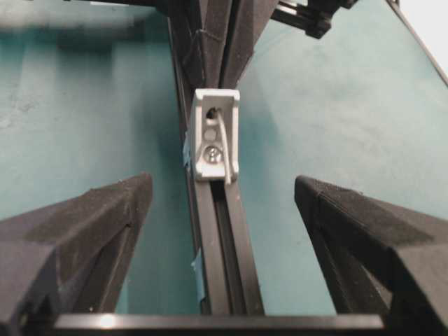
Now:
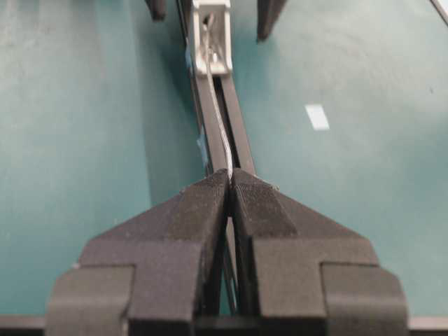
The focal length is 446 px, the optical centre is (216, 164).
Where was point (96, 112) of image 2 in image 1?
hidden
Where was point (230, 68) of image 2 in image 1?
[236, 173]
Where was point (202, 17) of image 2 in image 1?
[206, 110]
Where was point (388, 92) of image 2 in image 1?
[413, 197]
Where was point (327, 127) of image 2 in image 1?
hidden
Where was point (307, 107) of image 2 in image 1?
hidden
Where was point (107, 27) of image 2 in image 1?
[96, 108]
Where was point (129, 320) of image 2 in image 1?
out of view
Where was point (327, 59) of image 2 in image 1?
[343, 155]
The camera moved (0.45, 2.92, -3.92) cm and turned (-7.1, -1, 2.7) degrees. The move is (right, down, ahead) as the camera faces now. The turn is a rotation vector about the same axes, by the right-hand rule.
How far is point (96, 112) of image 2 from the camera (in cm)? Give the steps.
Match in image 1: hidden, so can't triangulate
Depth by eye: about 25.5 cm
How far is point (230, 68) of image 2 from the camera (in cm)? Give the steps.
Match in image 1: (236, 173)
Lens distortion: small
Without the rotation = (236, 173) rotated by (7.1, 1, -2.7) degrees = (243, 116)
Disparity in y = 116 - 68 = 48 px
Pixels from centre = 116 - 164 = -48 px
Depth = (focal length * move down - pixels from centre * move ahead) / disparity = (446 * 2.92 - (-48) * (-3.92)) / 48 = (1302.32 - 188.16) / 48 = 1114.16 / 48 = 23.2 cm
